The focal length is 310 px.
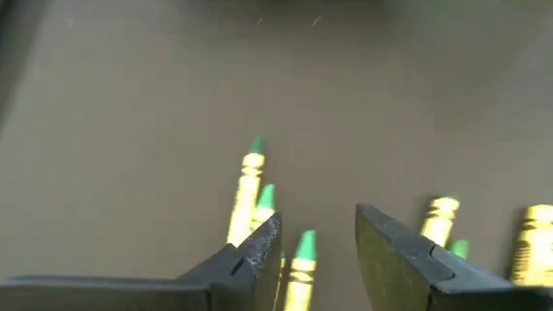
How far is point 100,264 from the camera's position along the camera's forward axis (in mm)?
157

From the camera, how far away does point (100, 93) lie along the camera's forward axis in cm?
18.1

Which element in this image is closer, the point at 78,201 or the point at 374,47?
the point at 78,201

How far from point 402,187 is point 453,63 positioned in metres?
0.082

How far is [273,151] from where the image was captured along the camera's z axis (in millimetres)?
171

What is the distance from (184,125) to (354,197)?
101 millimetres

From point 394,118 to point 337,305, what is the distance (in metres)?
0.104

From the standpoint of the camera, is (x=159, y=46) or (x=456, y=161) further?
(x=159, y=46)

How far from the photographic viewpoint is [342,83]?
18.0cm

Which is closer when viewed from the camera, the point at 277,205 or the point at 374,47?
the point at 277,205

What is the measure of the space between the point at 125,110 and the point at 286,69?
0.094m

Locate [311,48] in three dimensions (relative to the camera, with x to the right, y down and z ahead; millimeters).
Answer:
(21, -63, 187)

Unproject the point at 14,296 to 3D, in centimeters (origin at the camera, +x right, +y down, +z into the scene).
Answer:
(-3.1, 1.7, 3.7)

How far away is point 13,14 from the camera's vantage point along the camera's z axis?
195mm

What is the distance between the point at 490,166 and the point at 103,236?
0.683 feet

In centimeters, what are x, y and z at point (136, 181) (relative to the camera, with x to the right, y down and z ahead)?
(-7.5, 1.4, 16.7)

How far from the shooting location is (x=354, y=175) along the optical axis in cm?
16.6

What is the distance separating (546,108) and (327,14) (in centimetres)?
13.7

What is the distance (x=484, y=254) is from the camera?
0.507ft

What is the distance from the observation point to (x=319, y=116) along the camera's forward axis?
6.90 inches

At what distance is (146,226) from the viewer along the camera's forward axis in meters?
0.161
